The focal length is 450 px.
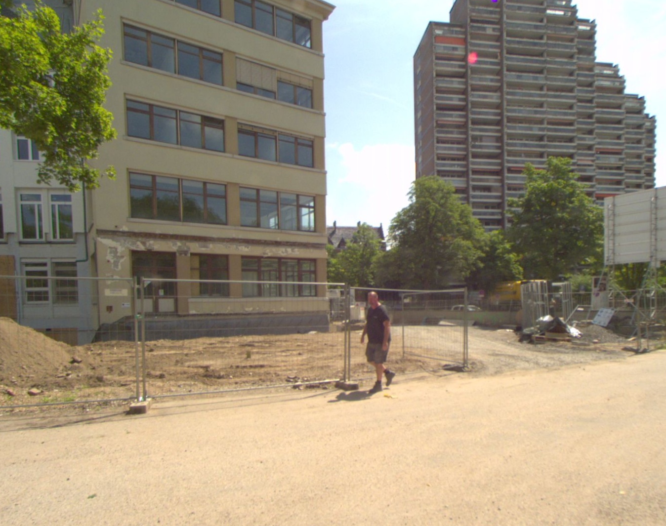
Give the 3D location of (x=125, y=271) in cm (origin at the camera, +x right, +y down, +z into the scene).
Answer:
(-1051, 58, 2461)

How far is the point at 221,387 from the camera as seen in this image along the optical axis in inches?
375

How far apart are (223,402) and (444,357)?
8.36 metres

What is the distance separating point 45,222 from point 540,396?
3056cm

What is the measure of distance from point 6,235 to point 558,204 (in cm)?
3439

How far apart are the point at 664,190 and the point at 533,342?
428 inches

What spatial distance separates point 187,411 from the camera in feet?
24.5

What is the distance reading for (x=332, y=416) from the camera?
6.77 m

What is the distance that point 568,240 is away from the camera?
28.2 meters

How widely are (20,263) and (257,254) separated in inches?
560

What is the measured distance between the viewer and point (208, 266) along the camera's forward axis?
32663 millimetres

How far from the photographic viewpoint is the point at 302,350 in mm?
17138

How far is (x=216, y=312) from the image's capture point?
87.4ft

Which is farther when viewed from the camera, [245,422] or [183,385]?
[183,385]

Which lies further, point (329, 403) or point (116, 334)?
point (116, 334)

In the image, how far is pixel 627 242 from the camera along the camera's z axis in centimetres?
2165

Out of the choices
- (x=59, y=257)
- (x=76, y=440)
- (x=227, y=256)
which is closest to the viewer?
(x=76, y=440)

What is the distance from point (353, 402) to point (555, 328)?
11.8 meters

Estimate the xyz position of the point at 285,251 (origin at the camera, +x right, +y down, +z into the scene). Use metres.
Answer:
(-2.82, -0.62, 29.11)

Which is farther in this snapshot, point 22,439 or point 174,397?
point 174,397

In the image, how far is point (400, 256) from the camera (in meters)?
40.2

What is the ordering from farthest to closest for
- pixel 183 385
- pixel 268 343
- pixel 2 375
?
pixel 268 343, pixel 2 375, pixel 183 385

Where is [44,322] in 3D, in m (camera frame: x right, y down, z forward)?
(-17.28, 3.81, 28.98)
